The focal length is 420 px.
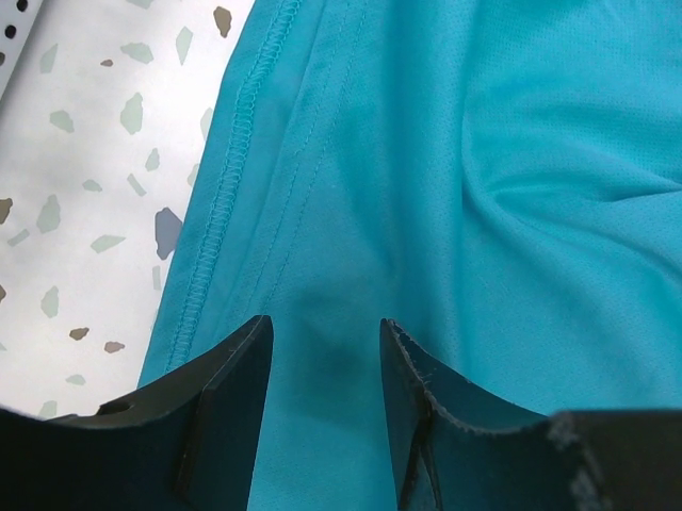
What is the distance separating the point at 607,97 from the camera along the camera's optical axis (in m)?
0.164

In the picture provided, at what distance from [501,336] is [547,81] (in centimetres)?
10.4

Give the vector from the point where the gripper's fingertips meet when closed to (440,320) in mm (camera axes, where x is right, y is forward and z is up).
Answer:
(42, 2, 2)

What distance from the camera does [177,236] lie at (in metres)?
0.176

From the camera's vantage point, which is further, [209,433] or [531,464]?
[209,433]

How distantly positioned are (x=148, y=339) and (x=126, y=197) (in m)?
0.062

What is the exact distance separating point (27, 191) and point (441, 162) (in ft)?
0.573

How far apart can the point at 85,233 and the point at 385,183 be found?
130 millimetres

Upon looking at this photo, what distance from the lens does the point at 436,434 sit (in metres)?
0.061

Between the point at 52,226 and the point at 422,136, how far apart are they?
16.0 centimetres

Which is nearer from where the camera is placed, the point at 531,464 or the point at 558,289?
the point at 531,464

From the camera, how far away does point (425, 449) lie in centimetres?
6.8

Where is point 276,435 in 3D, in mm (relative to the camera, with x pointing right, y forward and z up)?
(-31, 178, -76)

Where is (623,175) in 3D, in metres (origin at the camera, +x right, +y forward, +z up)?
(0.109, 0.162, 0.033)

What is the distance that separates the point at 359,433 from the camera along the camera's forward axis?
0.173 meters

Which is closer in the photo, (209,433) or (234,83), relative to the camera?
(209,433)

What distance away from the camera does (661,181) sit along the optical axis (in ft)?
0.525

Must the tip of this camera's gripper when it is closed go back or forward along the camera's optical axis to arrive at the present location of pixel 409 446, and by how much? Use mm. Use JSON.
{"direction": "back", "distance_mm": 64}

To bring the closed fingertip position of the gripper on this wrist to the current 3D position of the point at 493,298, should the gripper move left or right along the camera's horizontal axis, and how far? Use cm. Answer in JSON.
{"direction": "right", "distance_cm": 6.7}

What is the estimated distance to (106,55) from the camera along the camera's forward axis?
0.173m

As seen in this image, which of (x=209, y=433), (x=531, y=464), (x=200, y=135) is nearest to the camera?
(x=531, y=464)

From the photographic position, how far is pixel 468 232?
0.165 m

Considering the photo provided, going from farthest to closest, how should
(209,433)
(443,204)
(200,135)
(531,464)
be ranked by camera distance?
(200,135) → (443,204) → (209,433) → (531,464)

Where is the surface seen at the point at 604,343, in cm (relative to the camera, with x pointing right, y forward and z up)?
(10.2, 16.4, -3.4)

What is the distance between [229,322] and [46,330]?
0.273 ft

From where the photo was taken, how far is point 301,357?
0.175m

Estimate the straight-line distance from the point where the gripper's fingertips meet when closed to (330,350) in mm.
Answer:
28
